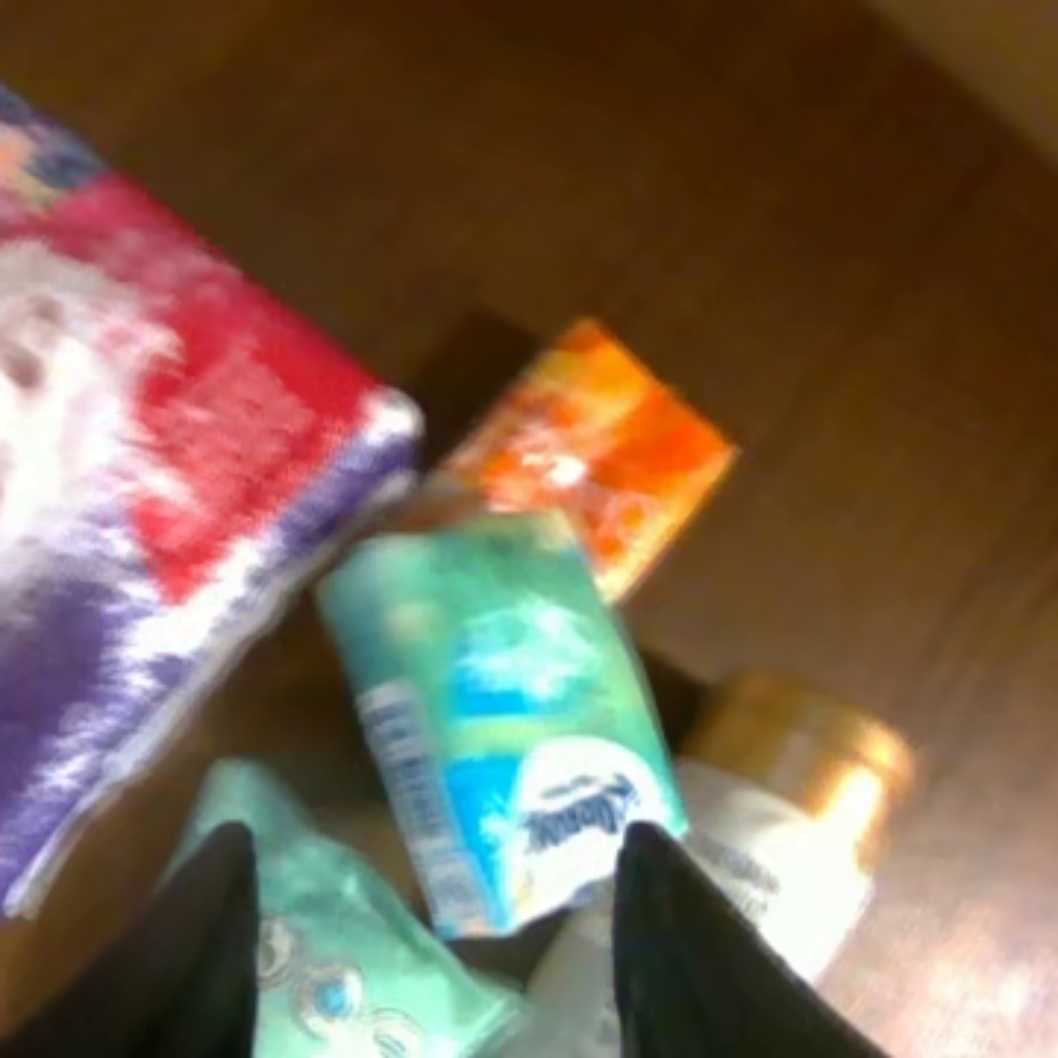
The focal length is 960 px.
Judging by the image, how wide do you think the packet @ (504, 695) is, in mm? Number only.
56
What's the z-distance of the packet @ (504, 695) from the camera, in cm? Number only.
18.4
